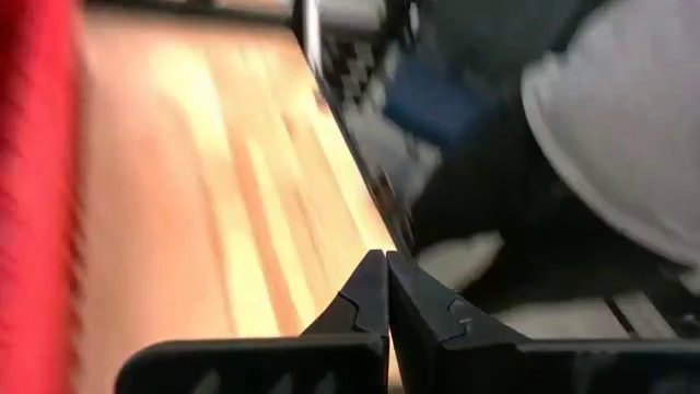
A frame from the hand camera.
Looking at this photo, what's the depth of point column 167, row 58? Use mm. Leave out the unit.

569

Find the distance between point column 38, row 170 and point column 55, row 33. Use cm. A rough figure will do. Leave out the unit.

12

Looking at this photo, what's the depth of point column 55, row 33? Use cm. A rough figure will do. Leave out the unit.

24

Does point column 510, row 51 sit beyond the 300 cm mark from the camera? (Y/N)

N

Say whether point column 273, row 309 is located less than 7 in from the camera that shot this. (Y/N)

N

